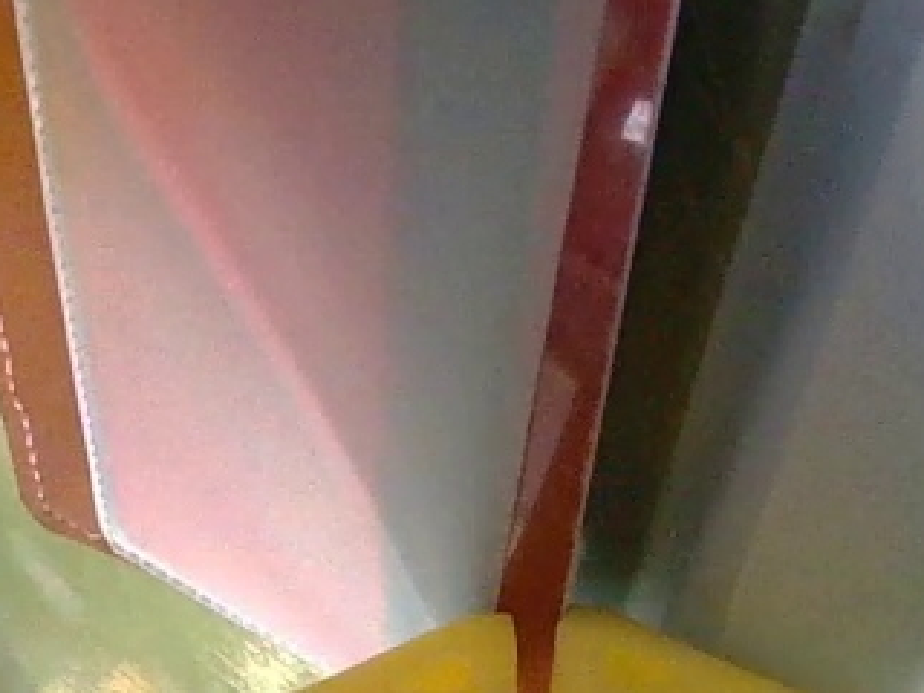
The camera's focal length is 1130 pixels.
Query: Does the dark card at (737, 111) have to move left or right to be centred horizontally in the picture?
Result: Left.
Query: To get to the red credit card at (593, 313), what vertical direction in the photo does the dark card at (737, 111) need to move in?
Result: Down.
